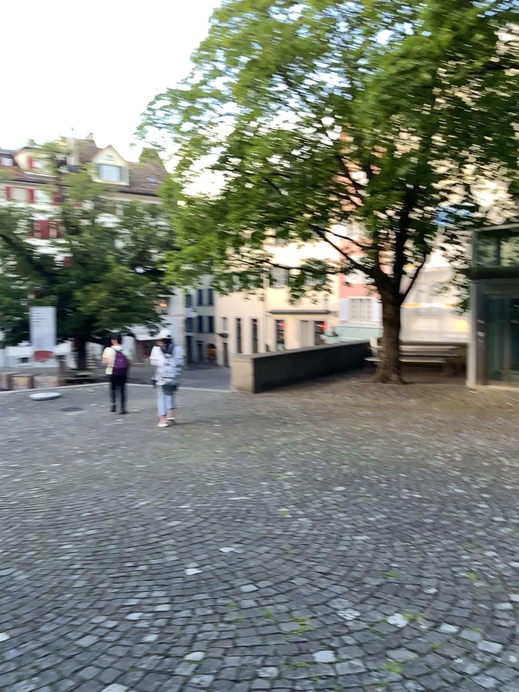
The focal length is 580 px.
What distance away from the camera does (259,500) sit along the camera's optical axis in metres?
4.68

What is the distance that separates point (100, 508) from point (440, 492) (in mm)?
2722

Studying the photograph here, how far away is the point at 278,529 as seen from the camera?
394 centimetres

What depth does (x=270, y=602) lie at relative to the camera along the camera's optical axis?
9.33ft

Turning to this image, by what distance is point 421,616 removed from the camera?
263 cm

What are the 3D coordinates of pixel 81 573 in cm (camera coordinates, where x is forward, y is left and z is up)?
(336, 103, -136)

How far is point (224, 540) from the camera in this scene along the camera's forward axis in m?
3.77

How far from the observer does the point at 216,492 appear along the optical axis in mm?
4969

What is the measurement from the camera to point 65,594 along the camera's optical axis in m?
3.08

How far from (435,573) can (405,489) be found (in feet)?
5.48

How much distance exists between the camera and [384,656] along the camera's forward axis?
2340 millimetres

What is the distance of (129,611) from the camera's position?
9.32 feet

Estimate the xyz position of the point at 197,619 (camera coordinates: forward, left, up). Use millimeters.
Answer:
(2719, 287, -1318)

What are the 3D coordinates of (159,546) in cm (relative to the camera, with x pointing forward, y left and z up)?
(373, 64, -134)
